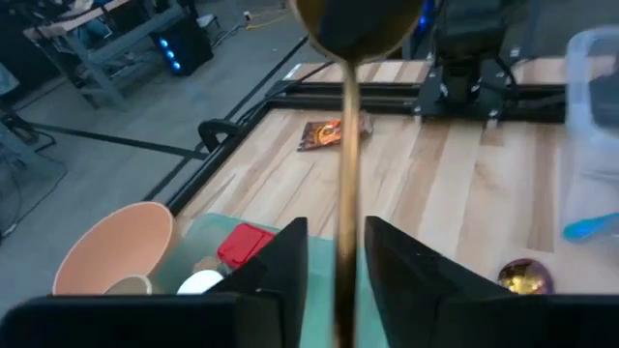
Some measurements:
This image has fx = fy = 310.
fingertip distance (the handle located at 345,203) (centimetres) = 1.6
